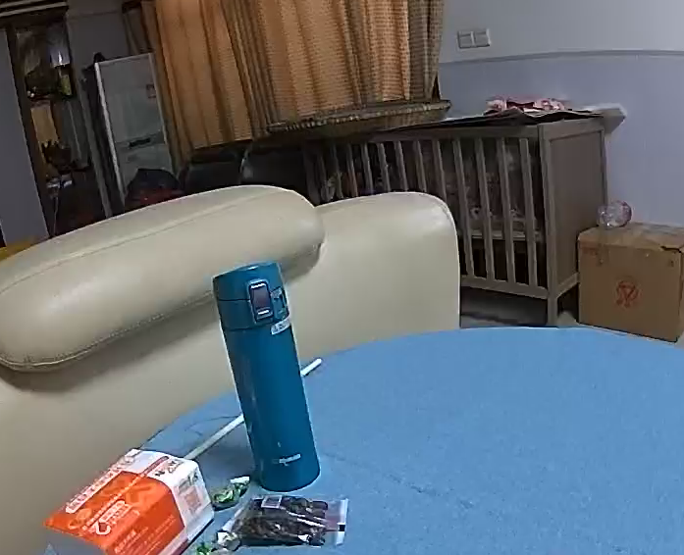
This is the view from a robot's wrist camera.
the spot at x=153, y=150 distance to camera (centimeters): 441.8
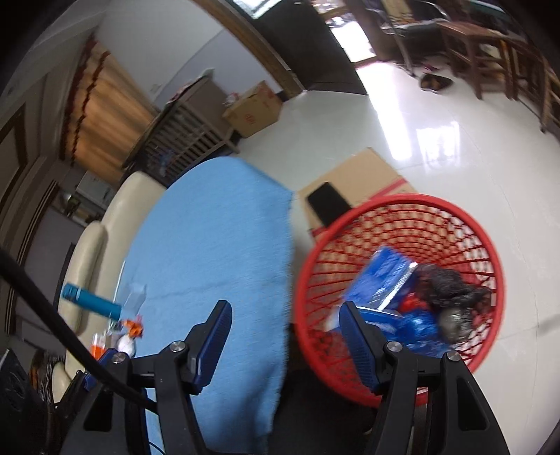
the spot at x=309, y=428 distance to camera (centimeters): 19.4
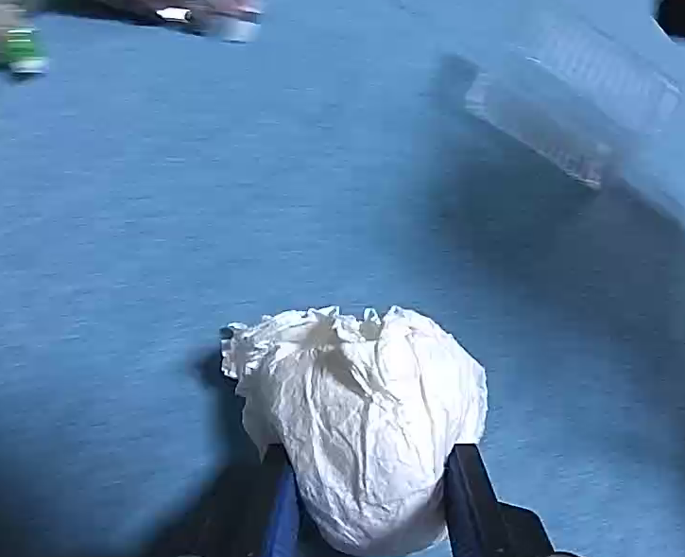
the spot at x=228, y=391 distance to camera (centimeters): 14.2
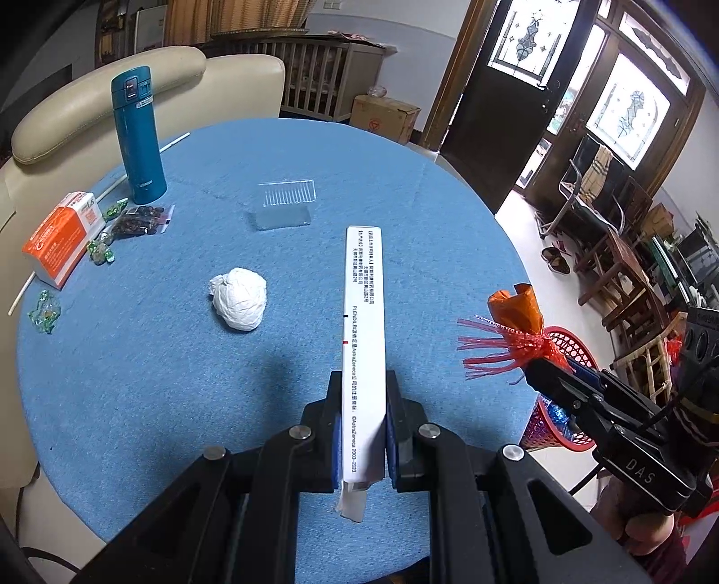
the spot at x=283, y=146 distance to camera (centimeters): 47.3
